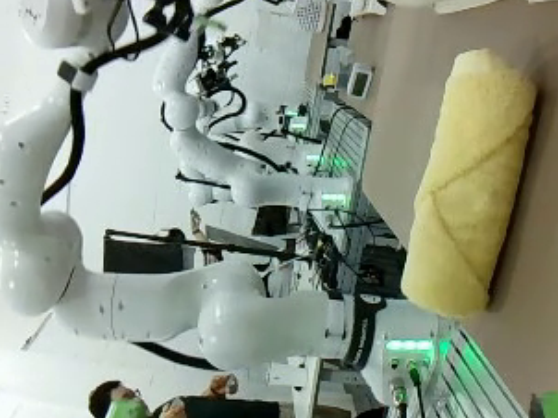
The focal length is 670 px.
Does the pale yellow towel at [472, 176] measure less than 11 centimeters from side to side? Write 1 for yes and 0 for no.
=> 1
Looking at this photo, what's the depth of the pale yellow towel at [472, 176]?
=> approximately 54.4 centimeters
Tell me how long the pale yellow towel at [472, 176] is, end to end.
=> approximately 22.8 centimeters
